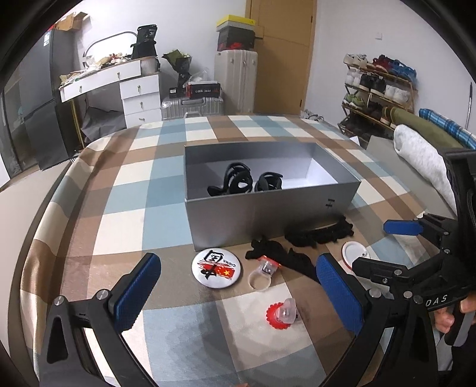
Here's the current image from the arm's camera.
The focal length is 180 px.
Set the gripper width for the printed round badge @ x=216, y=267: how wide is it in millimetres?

45 mm

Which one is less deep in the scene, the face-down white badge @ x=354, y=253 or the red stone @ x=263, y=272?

the red stone

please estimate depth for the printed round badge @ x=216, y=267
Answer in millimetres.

152 mm

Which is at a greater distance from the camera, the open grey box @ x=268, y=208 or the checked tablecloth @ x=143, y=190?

the checked tablecloth

